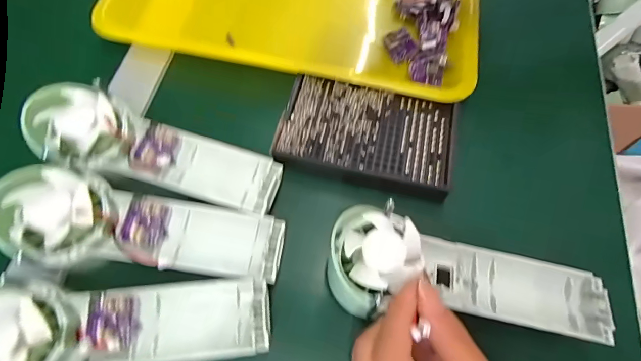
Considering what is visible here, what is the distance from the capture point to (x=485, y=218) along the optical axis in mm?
337

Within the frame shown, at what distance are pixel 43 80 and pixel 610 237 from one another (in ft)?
2.733

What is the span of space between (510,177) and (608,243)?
91mm

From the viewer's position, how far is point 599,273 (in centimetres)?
29.0

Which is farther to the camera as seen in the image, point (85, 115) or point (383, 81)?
point (383, 81)

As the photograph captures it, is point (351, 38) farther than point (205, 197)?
Yes

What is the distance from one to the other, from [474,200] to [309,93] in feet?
0.614

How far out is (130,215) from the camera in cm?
23.9

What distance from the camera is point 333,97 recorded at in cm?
30.1

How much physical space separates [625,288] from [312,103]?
28.6 centimetres

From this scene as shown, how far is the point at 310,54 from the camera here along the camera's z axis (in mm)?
425

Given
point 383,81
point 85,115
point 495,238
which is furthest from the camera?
point 495,238

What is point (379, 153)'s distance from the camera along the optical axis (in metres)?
0.284

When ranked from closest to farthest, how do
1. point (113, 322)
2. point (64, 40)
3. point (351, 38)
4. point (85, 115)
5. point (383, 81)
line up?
point (113, 322) < point (85, 115) < point (383, 81) < point (351, 38) < point (64, 40)

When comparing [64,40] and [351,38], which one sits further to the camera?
[64,40]

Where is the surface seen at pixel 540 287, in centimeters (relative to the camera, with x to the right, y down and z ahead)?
(15.0, 7.3, 24.4)

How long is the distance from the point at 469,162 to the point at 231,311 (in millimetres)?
257

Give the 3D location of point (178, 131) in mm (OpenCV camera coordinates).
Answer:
(-106, -36, 267)

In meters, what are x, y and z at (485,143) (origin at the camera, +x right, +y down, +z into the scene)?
(0.159, -0.035, 0.346)

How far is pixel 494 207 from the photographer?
33.7cm

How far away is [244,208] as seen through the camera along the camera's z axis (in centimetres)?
24.6

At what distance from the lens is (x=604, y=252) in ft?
0.966
